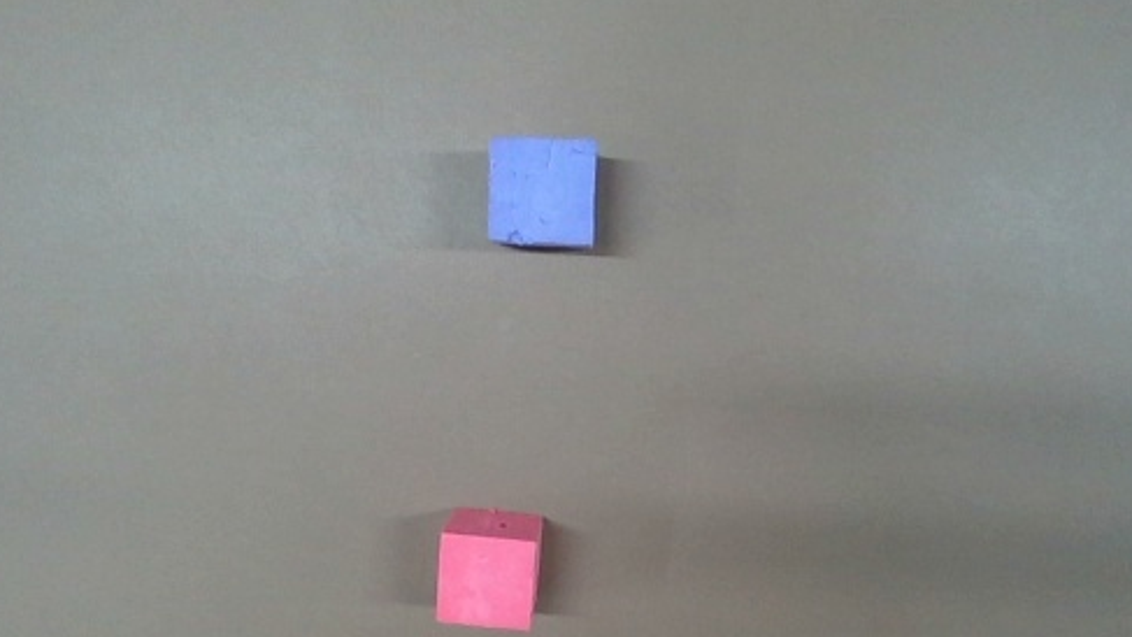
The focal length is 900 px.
Estimate the distance from the camera to the purple-blue cube @ [545, 177]. Answer in inches.

20.3

Can the hand, opened 1 inch, get around the purple-blue cube @ [545, 177]?

no

Planning a pinch grasp: is the red-pink block @ [486, 547] narrower than the 1 inch finger gap?

no

